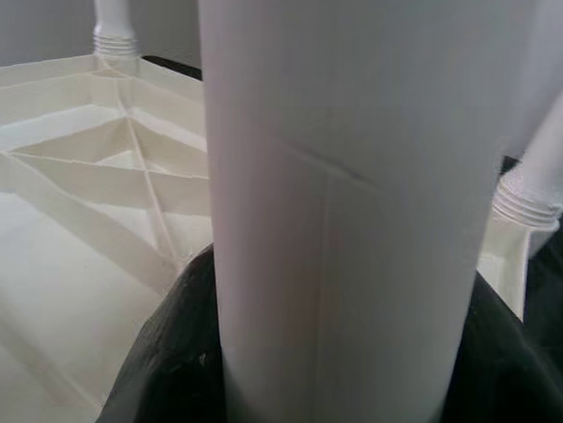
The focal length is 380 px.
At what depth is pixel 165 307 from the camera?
0.210 feet

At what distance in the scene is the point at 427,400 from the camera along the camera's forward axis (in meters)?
0.06

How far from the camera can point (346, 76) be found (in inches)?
1.99

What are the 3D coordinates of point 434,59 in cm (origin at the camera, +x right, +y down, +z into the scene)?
(2.0, -2.0, 4.9)

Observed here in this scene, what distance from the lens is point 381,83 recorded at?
0.05m

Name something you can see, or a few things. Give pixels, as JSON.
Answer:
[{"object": "threaded collar", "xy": [529, 204]}, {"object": "white leg", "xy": [349, 222]}]

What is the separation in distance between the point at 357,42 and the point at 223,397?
5.5cm

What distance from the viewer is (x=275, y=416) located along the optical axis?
0.06m

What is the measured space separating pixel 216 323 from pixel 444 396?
0.04m

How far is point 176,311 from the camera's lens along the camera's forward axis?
62 mm

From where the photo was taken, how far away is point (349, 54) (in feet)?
0.16

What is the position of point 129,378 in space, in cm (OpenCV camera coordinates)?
(-2.3, 2.5, 5.6)

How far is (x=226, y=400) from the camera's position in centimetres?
6.1
